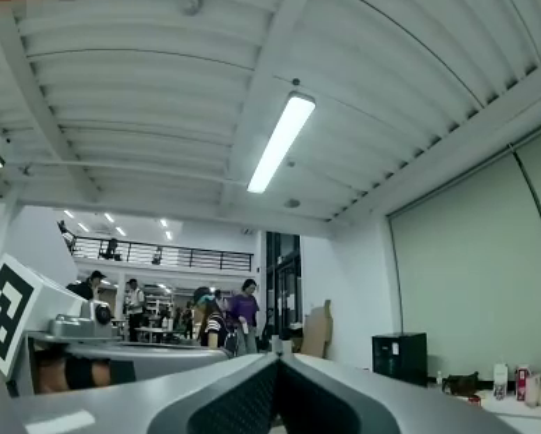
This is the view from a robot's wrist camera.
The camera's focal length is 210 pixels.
Prompt: What's the camera depth reading for point (430, 177) in m? Just the number.
Response: 2.05

Prompt: What's the distance from my viewpoint to point (424, 257) in m? Just the number.
Response: 2.17

Prompt: What's the camera depth reading for point (431, 260) in m? Just the number.
Response: 2.07

